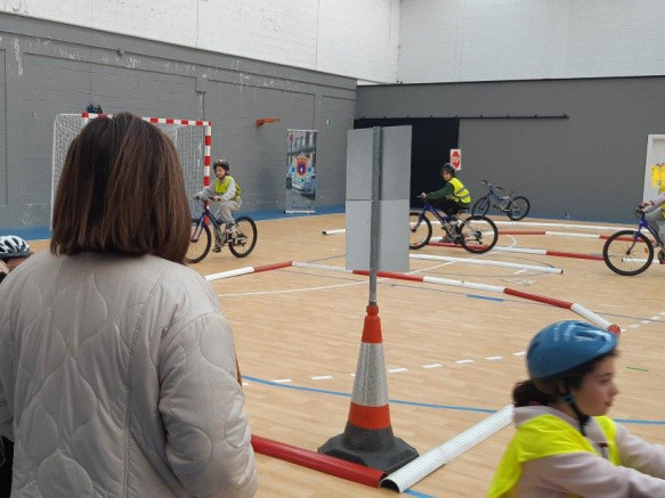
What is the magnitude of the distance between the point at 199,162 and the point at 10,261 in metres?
14.5

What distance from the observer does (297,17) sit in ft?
63.4

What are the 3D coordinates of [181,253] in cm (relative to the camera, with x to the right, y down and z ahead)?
(-27, 1, 137)

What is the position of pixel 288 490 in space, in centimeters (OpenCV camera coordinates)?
(-19, 105, 342)

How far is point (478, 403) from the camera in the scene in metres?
4.77

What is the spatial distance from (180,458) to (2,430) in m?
0.47

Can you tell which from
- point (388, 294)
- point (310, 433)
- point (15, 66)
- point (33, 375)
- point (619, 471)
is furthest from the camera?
point (15, 66)

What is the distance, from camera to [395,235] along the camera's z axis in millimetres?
3950

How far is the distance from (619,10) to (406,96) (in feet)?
18.4

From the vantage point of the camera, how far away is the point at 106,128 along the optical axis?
4.48 feet

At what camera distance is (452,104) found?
69.7 ft

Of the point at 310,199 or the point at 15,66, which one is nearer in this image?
the point at 15,66

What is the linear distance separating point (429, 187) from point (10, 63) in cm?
1214

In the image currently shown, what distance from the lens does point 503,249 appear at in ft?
41.9

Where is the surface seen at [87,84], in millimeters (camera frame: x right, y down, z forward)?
(-4525, -3037, 14225)

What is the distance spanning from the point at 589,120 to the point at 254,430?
685 inches

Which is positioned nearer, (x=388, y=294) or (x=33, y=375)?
(x=33, y=375)

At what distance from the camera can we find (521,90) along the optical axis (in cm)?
2031

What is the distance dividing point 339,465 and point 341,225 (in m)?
13.4

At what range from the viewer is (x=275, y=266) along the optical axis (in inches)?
376

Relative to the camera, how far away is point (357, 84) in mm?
22567

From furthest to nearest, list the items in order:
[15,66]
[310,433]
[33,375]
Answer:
[15,66] → [310,433] → [33,375]
